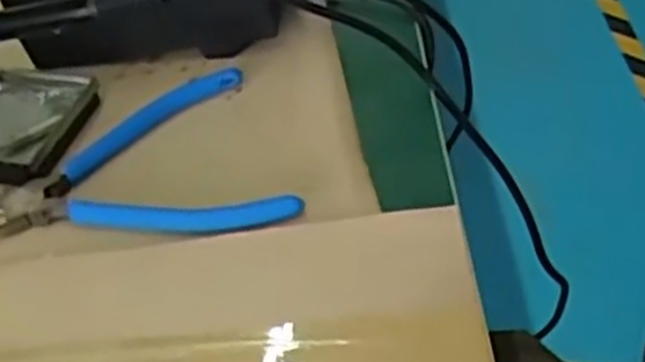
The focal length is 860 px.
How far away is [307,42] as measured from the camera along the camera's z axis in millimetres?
477

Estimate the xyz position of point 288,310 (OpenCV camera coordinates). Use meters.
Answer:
(-0.013, 0.052, 0.349)

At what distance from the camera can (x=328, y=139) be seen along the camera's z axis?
428mm

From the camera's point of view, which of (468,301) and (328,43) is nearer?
(468,301)

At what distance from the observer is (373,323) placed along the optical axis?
0.34 metres

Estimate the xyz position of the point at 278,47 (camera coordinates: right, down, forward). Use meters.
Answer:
(-0.024, -0.073, 0.479)

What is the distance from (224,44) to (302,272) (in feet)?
0.57

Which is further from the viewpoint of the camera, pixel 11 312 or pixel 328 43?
pixel 328 43

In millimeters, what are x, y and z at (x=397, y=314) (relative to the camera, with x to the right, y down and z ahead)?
(30, 53, 342)

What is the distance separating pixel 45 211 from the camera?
0.41m

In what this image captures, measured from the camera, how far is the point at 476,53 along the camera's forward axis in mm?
1748

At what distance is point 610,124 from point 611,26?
1.073ft

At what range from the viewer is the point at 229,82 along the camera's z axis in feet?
1.53

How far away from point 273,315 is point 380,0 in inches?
9.00

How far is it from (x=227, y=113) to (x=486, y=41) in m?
1.39

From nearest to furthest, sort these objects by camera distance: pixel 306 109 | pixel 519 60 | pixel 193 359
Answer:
pixel 193 359, pixel 306 109, pixel 519 60

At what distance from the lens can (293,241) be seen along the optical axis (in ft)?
1.23

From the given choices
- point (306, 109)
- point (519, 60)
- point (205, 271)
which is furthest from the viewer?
point (519, 60)

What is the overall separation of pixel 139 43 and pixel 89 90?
4.3cm

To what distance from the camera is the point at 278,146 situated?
43.9 centimetres

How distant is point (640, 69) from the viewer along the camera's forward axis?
1.70 metres
